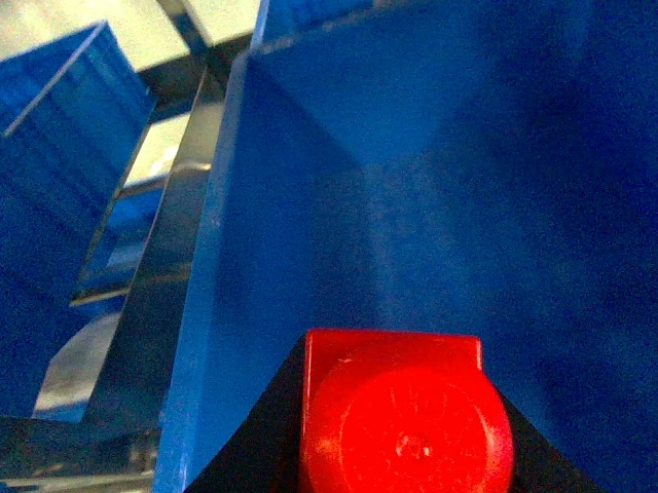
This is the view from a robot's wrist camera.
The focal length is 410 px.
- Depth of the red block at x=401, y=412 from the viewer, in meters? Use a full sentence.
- The z-distance from the camera to the red block at x=401, y=412 is 0.063 m.
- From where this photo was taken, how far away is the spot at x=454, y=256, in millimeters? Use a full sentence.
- Along the camera's viewing axis, the spot at x=454, y=256 is 392 mm out.
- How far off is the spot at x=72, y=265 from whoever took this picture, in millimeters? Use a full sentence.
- The spot at x=72, y=265 appears at a camera distance of 532 mm.
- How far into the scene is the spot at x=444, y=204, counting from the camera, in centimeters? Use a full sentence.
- The spot at x=444, y=204 sits 42.9 cm from the camera.
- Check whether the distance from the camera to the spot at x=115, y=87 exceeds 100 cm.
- no
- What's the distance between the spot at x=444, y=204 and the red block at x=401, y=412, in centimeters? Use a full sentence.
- Measured in 3D, the distance from the spot at x=444, y=204 to the red block at x=401, y=412 is 38.8 cm.
